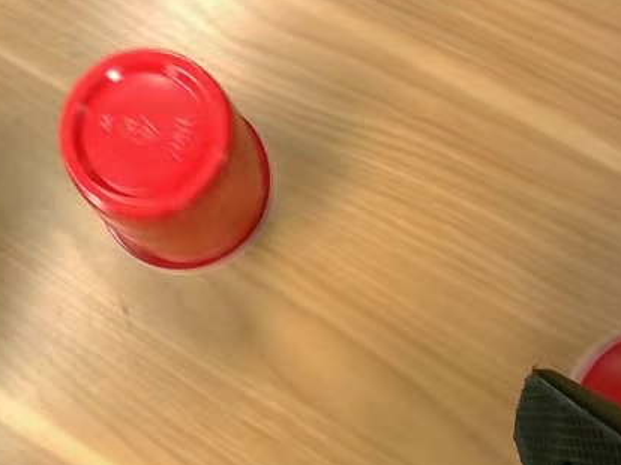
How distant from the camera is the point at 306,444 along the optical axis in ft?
1.003

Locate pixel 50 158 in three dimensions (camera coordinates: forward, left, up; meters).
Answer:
(0.305, 0.144, 0.041)

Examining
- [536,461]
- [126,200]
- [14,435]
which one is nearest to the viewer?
[536,461]

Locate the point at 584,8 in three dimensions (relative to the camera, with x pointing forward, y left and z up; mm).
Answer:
(337, -152, 126)

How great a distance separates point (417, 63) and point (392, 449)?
204 mm

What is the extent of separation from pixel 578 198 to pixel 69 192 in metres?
0.273

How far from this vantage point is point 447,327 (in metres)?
0.317

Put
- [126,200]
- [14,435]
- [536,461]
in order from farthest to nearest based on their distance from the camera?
[14,435]
[126,200]
[536,461]

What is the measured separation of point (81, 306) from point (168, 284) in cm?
4.8

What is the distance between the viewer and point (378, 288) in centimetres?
31.5

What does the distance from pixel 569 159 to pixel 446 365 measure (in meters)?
0.129

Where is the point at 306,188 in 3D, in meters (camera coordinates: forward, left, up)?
(0.316, 0.003, 0.024)

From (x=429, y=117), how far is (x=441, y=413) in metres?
0.155

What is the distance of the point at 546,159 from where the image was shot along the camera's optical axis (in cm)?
32.8

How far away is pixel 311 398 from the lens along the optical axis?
308 millimetres

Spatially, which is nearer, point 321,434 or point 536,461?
point 536,461

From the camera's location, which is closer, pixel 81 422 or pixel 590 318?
pixel 81 422

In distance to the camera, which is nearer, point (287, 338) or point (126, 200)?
point (126, 200)

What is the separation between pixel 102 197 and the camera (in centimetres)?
19.8

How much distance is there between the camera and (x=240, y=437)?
0.303 metres

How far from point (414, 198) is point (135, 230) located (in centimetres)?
16.0

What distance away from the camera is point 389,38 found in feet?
1.070

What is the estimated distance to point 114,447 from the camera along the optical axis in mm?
297
